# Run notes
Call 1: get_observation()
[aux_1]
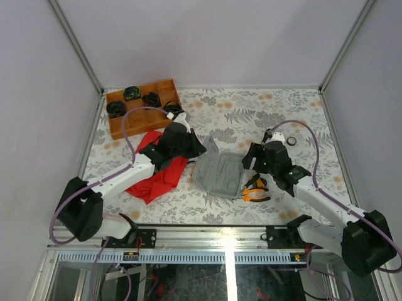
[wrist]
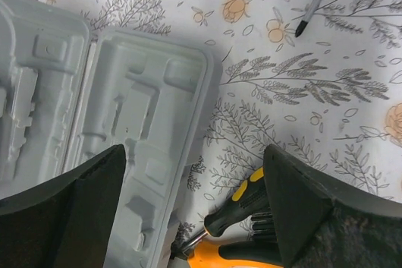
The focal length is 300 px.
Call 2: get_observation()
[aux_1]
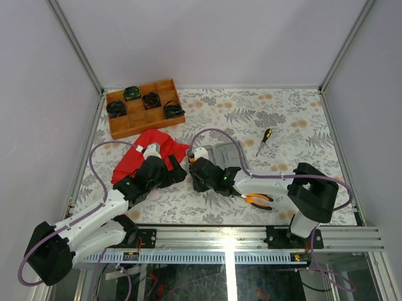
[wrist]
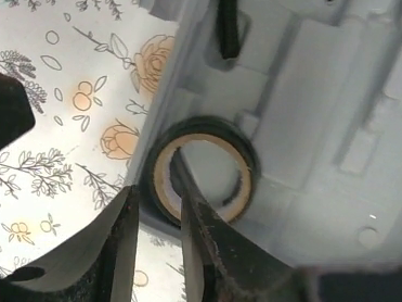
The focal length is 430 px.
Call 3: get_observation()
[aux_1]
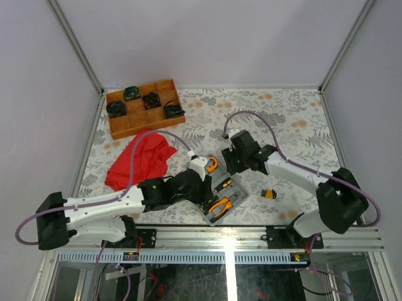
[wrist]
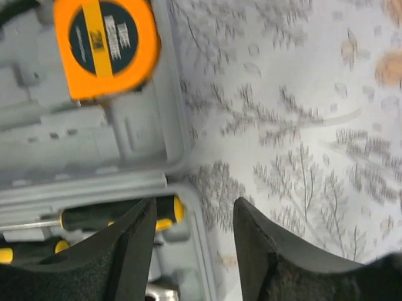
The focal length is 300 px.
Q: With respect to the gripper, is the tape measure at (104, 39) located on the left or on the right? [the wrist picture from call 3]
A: Left
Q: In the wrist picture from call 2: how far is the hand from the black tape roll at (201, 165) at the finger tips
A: ~0.035 m
